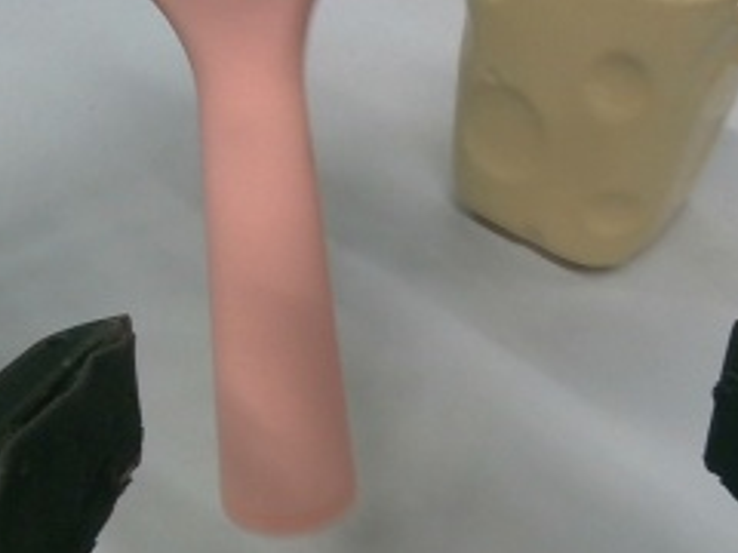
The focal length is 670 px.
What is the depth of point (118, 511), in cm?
20.3
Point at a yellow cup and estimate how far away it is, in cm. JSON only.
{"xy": [613, 32], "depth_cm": 18.4}
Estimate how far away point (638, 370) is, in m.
0.227
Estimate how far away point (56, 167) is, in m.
0.314
